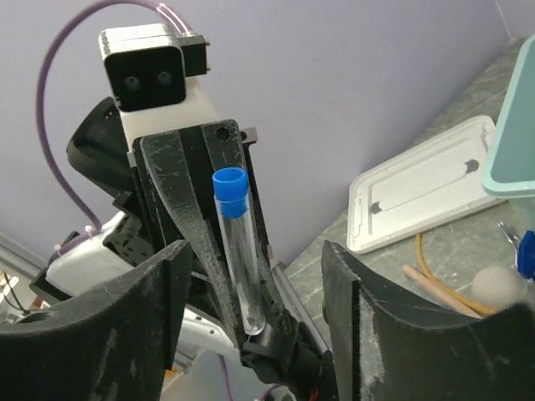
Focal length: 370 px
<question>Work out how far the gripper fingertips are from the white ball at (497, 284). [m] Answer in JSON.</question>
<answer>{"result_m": 0.420}</answer>
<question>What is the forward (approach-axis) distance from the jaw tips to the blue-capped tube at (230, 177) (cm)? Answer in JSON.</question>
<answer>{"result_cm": 1.4}</answer>
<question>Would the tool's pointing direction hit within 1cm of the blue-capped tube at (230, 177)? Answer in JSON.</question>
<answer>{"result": false}</answer>
